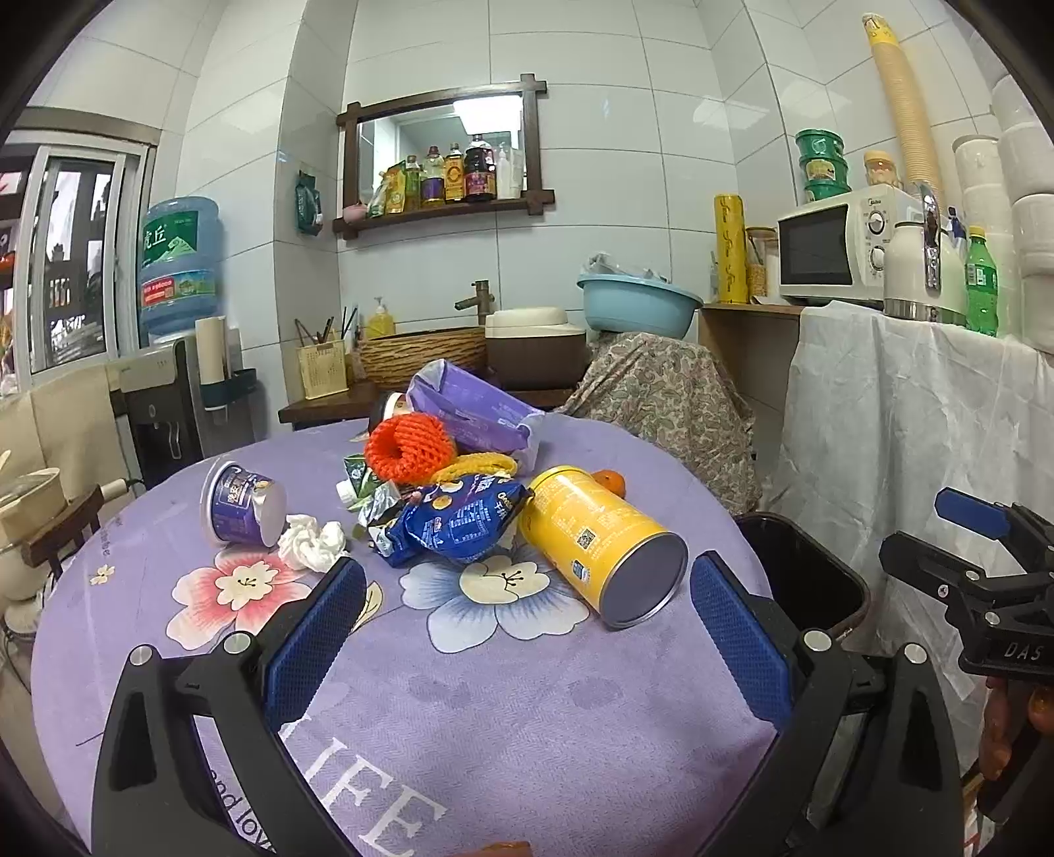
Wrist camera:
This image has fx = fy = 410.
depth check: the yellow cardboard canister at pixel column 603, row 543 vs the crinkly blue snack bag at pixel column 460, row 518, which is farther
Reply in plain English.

Between the crinkly blue snack bag at pixel column 460, row 518 and the yellow cardboard canister at pixel column 603, row 543, the one that lies farther from the camera is the crinkly blue snack bag.

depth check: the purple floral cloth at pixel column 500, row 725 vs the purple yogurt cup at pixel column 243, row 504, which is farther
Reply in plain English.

Between the purple yogurt cup at pixel column 243, row 504 and the purple floral cloth at pixel column 500, row 725, the one that lies farther from the camera is the purple yogurt cup.

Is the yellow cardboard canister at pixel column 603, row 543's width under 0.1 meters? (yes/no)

Yes.

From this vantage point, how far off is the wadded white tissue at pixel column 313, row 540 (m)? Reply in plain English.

The wadded white tissue at pixel column 313, row 540 sits 0.278 meters from the camera.

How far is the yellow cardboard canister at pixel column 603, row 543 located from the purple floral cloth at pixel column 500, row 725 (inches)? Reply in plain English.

As the crow flies, the yellow cardboard canister at pixel column 603, row 543 to the purple floral cloth at pixel column 500, row 725 is 4.6 inches.

